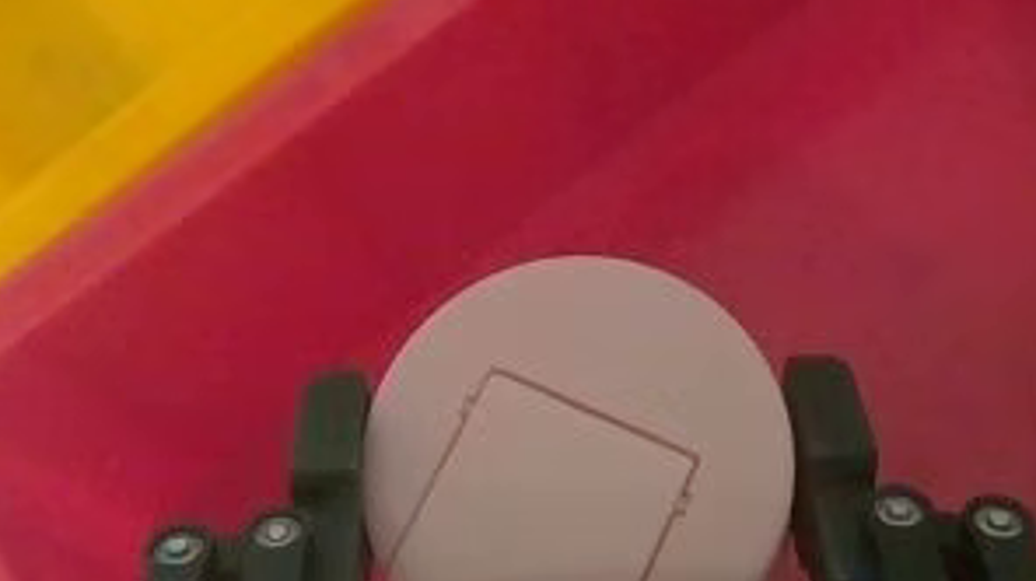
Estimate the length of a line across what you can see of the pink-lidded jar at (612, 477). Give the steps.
Actual span ≈ 4.9 cm
Endpoints: (365, 477), (792, 477)
Apparent span = 792 - 365 = 427 px
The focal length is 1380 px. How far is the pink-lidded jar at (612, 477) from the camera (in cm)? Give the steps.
Depth = focal length * actual span / apparent span = 1380 * 4.9 / 427 = 15.8 cm
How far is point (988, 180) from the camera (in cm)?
24.3
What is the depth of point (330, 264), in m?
0.225
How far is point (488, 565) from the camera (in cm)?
15.5
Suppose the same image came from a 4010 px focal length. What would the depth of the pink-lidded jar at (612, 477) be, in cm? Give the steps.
Depth = focal length * actual span / apparent span = 4010 * 4.9 / 427 = 46.0 cm
